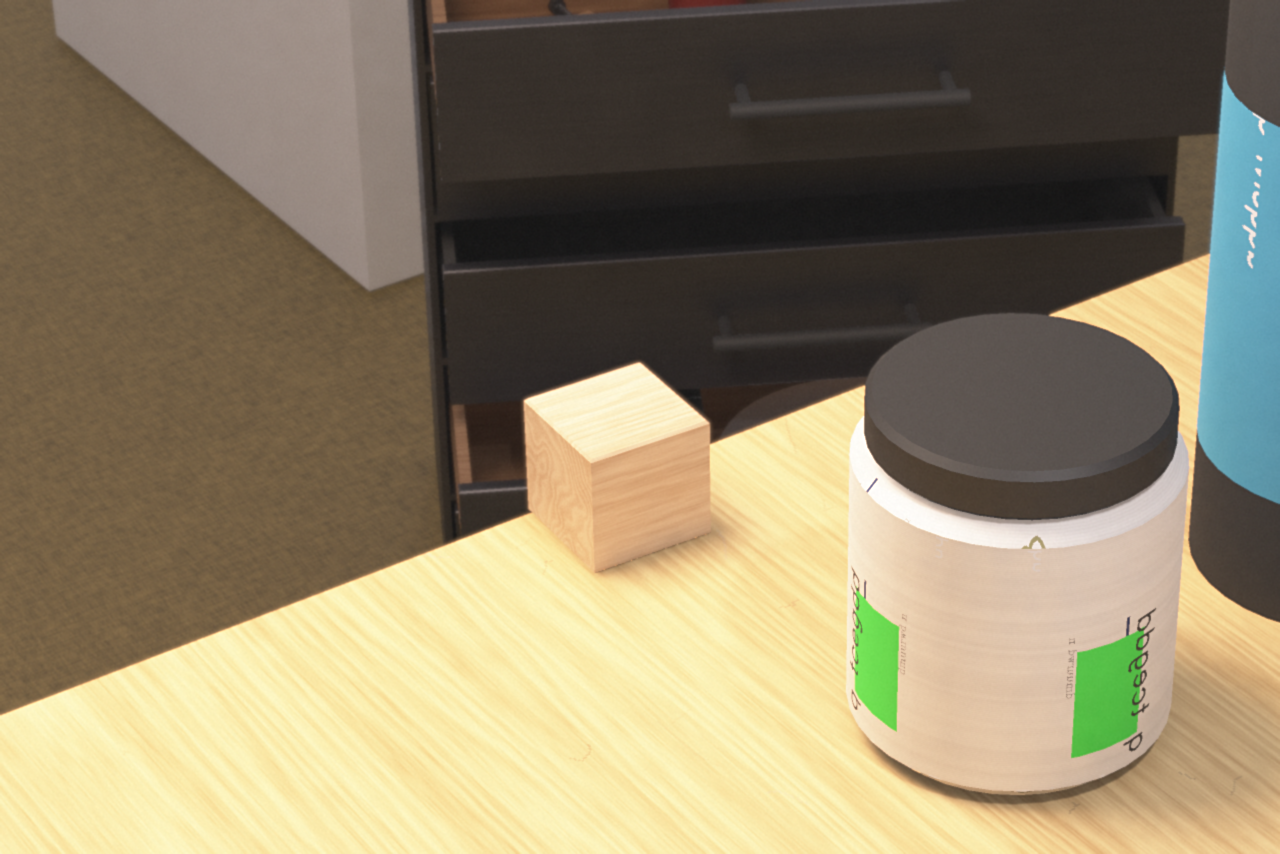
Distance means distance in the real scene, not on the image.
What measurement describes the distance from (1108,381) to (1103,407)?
0.51 inches

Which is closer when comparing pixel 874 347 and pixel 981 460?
pixel 981 460

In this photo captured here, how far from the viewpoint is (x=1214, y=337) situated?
98.4cm

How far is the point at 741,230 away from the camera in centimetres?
259.0

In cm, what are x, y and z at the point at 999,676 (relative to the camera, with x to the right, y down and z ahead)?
(9.4, 6.5, 91.0)

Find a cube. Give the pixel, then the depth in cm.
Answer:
(618, 466), 101.4 cm

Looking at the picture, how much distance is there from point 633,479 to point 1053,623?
16.5cm

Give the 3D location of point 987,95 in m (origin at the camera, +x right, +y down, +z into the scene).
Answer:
(0.218, -0.208, 2.188)

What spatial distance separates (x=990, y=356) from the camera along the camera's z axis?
929 millimetres

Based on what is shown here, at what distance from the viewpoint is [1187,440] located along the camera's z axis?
42.70 inches

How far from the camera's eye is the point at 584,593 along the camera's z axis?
1021 millimetres

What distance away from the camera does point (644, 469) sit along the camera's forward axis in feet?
3.346

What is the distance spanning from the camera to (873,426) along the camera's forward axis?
2.977 ft

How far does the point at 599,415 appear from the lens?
3.374ft

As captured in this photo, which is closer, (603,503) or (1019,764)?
(1019,764)

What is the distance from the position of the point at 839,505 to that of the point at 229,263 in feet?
6.680

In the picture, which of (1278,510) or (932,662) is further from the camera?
(1278,510)

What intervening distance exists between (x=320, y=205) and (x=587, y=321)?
0.704 meters
